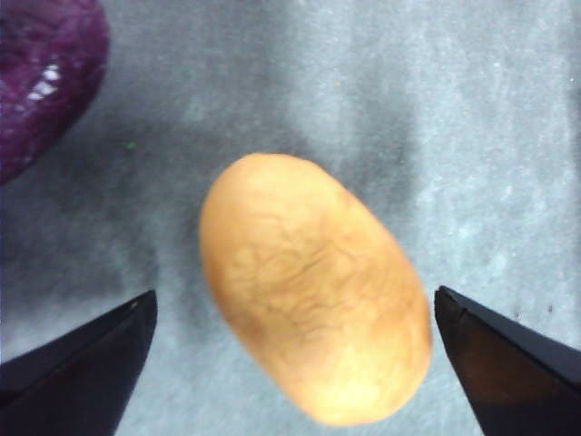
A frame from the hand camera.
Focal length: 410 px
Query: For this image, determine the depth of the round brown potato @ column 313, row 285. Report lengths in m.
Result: 0.109 m.
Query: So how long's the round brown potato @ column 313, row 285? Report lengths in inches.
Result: 3.3 in.
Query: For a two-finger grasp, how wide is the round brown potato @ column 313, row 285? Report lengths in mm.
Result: 54 mm.
